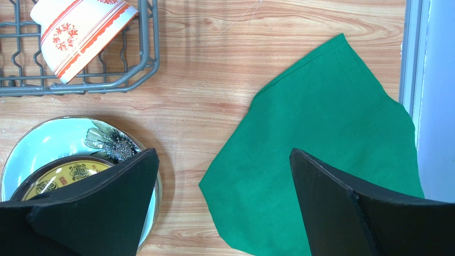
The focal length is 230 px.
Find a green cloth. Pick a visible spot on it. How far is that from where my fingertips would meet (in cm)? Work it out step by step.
Where the fingertips would meet: pixel (223, 153), depth ~ 14.9 cm
Green cloth: pixel (324, 112), depth ~ 28.5 cm
Ahead = object depth - fingertip depth = 28.5 - 14.9 = 13.6 cm
Right of the fingertips ~ 12.6 cm
Down from the fingertips ~ -3.5 cm
Distance = sqrt(ahead**2 + right**2 + down**2) = sqrt(13.6**2 + 12.6**2 + (-3.5)**2) = 18.9 cm
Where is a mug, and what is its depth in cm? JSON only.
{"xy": [81, 23], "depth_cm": 20.1}
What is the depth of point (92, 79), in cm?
31.1
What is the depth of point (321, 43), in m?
0.307
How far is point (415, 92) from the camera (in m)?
0.343
